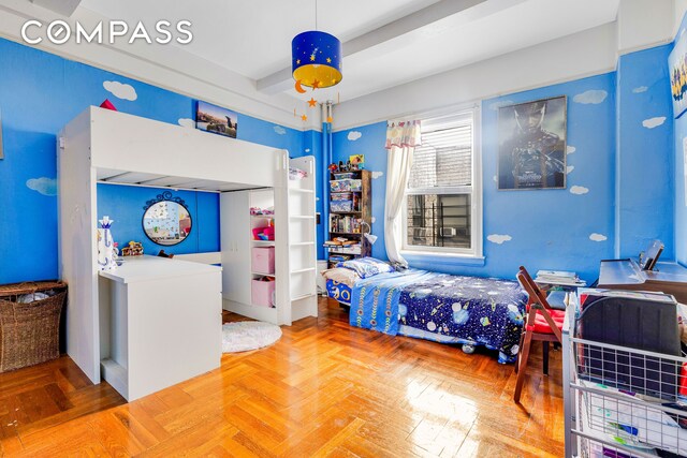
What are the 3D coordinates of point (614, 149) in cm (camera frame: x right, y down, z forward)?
(263, -77, 316)

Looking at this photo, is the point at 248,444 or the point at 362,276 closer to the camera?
the point at 248,444

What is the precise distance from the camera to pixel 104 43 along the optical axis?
10.2 ft

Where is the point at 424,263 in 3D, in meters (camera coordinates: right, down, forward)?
(1.11, 0.47, 4.45)

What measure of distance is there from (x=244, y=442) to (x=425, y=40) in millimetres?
3664

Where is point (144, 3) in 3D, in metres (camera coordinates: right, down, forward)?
(-1.74, -1.97, 2.84)

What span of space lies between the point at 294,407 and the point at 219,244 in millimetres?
2688

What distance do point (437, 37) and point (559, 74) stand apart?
52.9 inches

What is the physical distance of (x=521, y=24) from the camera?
10.3 ft

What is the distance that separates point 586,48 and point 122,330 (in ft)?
15.7

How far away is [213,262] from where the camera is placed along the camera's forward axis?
4.11 metres

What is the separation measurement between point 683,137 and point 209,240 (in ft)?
15.1

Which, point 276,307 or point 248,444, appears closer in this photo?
point 248,444

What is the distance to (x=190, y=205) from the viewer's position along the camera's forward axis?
388cm

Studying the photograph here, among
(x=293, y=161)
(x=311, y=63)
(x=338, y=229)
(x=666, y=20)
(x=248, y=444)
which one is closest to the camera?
(x=248, y=444)

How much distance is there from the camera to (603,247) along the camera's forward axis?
3.25 meters

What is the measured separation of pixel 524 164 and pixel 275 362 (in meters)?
3.27

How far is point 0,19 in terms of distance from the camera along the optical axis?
2.60 meters

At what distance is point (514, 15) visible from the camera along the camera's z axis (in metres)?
3.02

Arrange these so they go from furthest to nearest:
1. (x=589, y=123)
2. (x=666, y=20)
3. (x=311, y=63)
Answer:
(x=589, y=123)
(x=666, y=20)
(x=311, y=63)

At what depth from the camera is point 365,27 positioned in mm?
3248

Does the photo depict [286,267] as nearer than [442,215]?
Yes

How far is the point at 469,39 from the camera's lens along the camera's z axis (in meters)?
3.40
